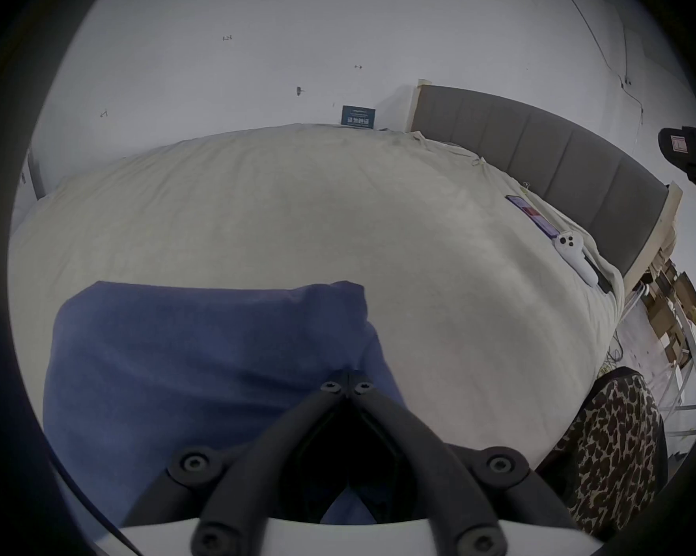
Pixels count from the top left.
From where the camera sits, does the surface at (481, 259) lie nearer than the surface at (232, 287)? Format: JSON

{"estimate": false}

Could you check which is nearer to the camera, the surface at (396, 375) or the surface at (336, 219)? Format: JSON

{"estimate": "surface at (396, 375)"}

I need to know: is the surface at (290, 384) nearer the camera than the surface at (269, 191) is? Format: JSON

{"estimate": true}

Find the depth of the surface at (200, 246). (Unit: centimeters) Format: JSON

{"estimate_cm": 19.9}

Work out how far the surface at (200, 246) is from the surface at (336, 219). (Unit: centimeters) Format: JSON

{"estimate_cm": 15.8}

